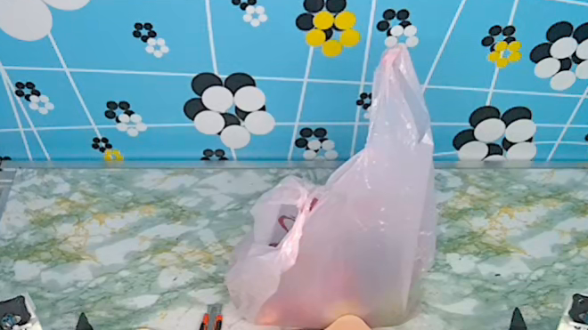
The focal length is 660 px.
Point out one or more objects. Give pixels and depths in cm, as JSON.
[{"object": "pink plastic bag", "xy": [350, 244], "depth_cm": 90.1}]
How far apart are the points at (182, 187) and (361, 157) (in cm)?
43.9
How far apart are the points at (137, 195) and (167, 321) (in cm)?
27.7
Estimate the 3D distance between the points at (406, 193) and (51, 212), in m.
0.64
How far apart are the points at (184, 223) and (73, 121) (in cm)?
28.6
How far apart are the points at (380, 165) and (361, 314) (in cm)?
22.3
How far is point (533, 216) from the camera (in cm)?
115.5
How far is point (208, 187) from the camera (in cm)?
120.3
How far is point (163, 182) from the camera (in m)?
1.21
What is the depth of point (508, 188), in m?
1.19
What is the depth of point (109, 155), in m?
1.26
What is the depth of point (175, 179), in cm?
121.4
